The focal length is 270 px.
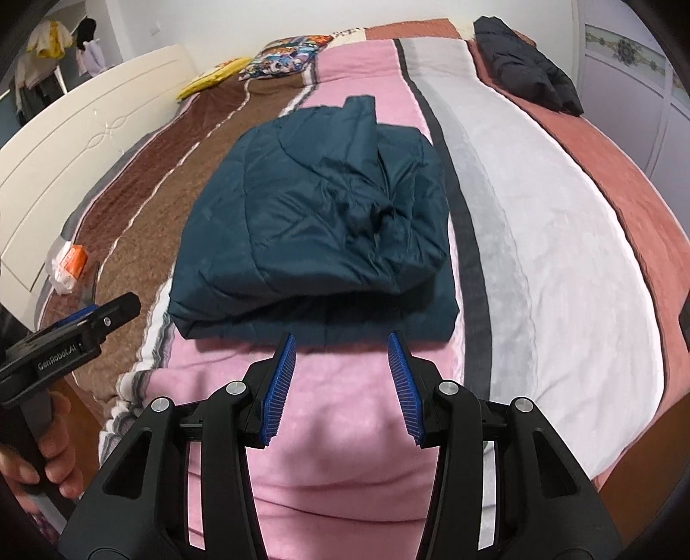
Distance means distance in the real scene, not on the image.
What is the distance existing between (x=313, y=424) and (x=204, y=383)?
13.1 centimetres

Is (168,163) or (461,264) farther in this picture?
(168,163)

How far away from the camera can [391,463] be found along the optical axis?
0.552 feet

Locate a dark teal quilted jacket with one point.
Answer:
(319, 224)

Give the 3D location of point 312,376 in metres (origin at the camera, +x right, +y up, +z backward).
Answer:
(-0.030, -0.087, -0.228)

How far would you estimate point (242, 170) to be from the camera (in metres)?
0.242

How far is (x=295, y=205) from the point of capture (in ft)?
0.658

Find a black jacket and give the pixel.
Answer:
(522, 64)

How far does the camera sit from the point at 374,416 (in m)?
0.196

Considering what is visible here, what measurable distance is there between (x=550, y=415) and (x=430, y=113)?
0.607 meters

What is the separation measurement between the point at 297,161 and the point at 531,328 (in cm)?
28.3

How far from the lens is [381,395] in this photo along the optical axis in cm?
20.6

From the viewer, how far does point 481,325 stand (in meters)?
0.232

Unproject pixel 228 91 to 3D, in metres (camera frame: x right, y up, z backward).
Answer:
(-0.581, 0.946, -0.964)

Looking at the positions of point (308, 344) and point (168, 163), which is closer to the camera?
point (308, 344)

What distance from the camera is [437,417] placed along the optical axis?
0.222 ft

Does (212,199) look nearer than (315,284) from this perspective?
No

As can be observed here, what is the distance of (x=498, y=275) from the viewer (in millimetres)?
258

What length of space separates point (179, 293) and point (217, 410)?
0.194m
